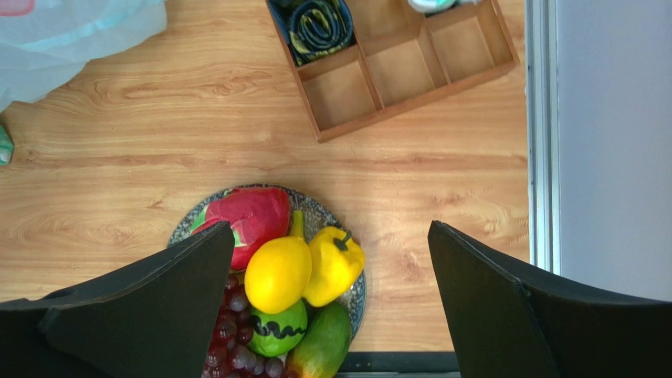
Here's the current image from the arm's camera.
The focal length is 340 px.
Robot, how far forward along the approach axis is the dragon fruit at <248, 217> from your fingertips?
4.9in.
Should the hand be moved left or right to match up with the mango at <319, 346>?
Left.
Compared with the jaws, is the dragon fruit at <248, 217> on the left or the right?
Left.
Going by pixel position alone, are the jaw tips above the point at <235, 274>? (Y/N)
Y.
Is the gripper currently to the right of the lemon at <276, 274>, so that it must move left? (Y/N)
Y.
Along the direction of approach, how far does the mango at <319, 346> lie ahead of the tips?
1.0in.
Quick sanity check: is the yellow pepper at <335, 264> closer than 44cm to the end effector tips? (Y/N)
Y.
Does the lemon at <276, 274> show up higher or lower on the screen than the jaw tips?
Lower.
